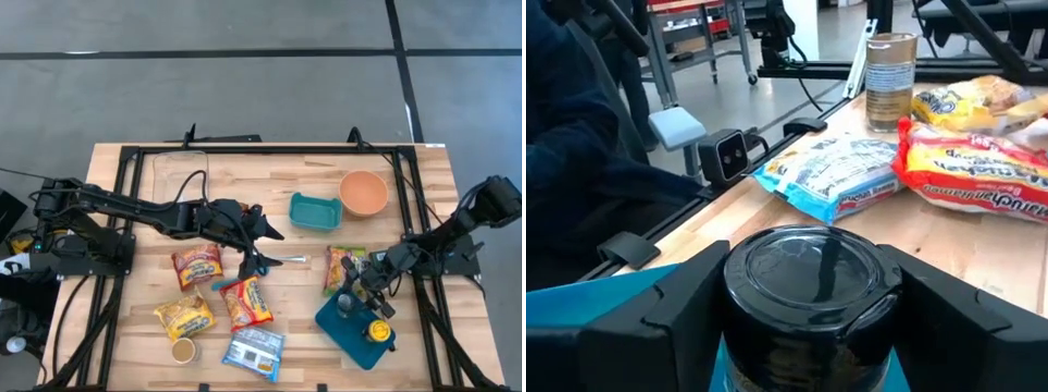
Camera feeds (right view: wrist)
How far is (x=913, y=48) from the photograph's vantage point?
0.419m

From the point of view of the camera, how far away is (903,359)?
0.087 meters

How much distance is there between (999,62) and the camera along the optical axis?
0.575m

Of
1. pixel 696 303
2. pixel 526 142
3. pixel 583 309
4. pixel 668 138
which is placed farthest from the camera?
pixel 668 138

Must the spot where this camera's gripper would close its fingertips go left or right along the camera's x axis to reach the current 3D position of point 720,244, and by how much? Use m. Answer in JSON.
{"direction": "left", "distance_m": 0.025}

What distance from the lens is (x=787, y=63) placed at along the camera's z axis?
0.790m

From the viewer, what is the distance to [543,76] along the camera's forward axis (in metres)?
0.517

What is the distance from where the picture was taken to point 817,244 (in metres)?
0.096

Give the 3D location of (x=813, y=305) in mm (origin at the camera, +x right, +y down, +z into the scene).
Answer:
(6, 23, 76)

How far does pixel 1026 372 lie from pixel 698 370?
0.194 ft

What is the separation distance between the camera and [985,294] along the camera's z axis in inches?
2.88

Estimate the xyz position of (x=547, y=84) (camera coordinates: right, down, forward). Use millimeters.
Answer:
(-368, -171, 524)

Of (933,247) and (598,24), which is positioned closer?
(933,247)

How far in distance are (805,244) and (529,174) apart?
0.518m

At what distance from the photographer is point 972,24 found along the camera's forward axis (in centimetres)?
56.6

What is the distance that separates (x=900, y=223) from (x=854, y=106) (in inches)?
12.63

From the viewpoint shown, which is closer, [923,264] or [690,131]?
[923,264]

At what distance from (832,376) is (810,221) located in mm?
239

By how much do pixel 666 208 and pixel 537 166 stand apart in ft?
0.834

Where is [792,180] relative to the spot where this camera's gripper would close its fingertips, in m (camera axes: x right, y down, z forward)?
(0.000, -0.033, 0.209)

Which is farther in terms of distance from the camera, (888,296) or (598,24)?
(598,24)

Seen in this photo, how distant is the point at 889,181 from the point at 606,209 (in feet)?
1.808

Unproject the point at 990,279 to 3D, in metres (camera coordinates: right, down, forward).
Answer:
(0.134, 0.055, 0.238)

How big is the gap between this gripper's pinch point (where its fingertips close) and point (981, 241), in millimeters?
214

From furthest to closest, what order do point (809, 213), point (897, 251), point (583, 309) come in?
1. point (809, 213)
2. point (583, 309)
3. point (897, 251)

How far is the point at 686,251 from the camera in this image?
0.293 meters

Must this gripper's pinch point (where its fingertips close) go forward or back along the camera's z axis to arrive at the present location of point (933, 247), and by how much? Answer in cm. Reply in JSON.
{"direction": "forward", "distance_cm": 16.1}
